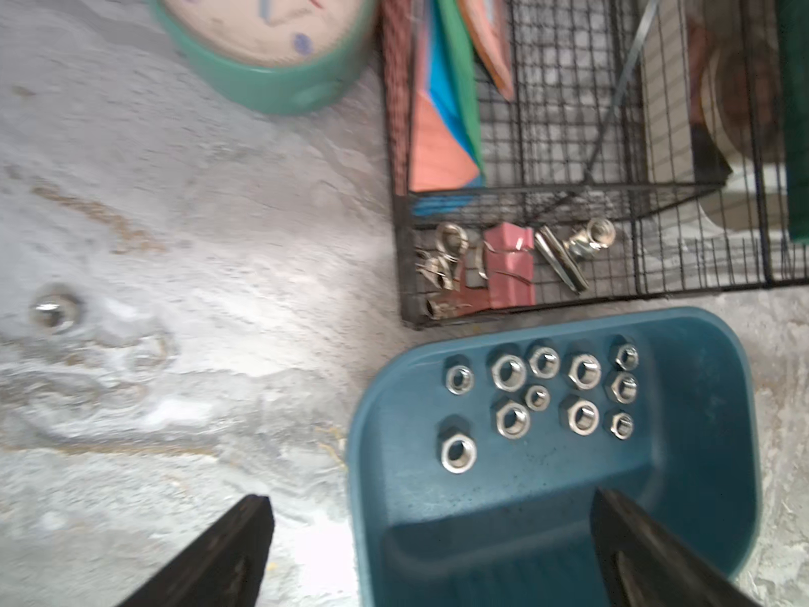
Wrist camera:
[request] quick check: the silver nut seen at (587, 370) to the left of gripper?
A) No
B) Yes
[reply] A) No
[request] with the round green clock seen at (280, 53) stationary, does the gripper need to move left to line up with it?
A) No
B) Yes
[reply] B) Yes
[request] To be placed on the round green clock seen at (280, 53), does the silver nut seen at (587, 370) have to go down or up in the frame?
A) up
B) down
[reply] A) up
[request] With a forward move of 200 mm, do the fingertips end up beyond where they'd be level with the silver nut seen at (587, 370)?
A) Yes
B) No
[reply] A) Yes
